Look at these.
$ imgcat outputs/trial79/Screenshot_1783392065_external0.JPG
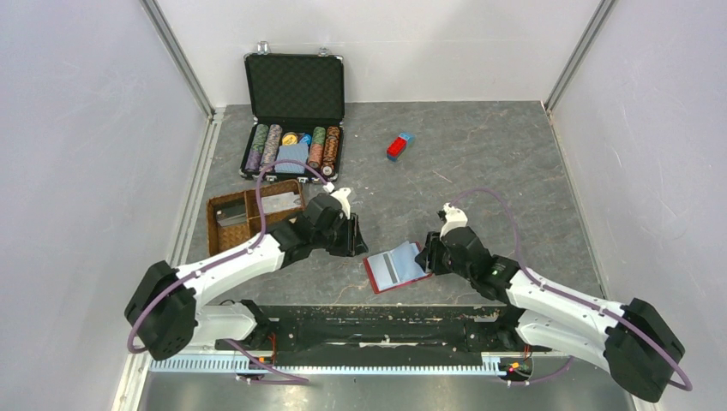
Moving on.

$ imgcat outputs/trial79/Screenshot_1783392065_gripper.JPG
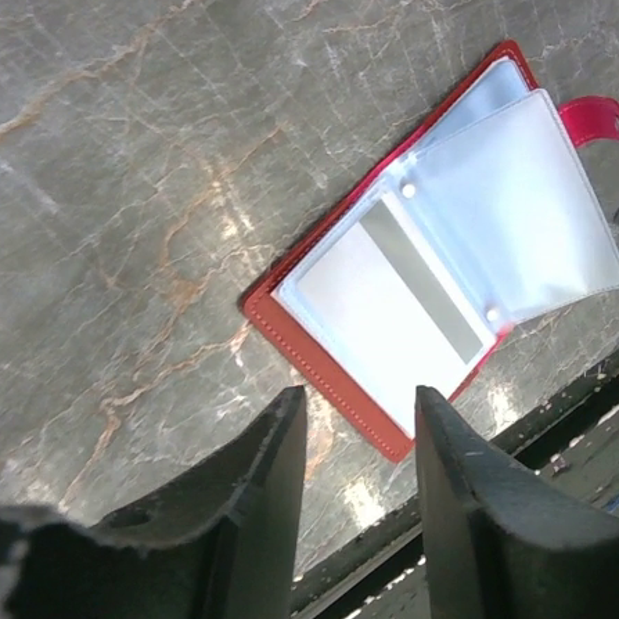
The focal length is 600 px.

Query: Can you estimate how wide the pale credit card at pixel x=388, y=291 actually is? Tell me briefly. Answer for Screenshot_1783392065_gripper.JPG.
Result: Close to 57mm.
